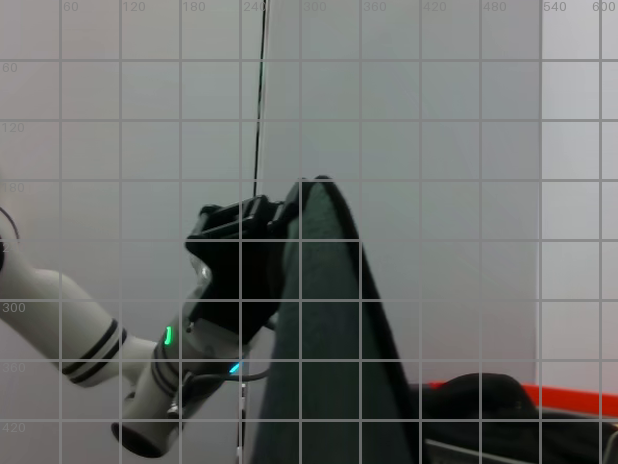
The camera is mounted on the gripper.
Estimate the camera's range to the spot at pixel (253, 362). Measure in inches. 29.3 in
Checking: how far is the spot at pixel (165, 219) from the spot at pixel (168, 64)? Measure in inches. 7.1 in
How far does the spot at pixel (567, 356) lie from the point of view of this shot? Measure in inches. 31.3 in
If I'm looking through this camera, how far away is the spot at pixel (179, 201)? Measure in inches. 28.9 in
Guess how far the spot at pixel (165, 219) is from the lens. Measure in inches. 28.7 in
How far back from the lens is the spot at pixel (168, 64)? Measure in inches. 29.1 in
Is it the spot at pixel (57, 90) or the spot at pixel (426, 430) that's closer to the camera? The spot at pixel (426, 430)
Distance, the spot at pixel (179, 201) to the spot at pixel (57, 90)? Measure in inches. 6.9 in
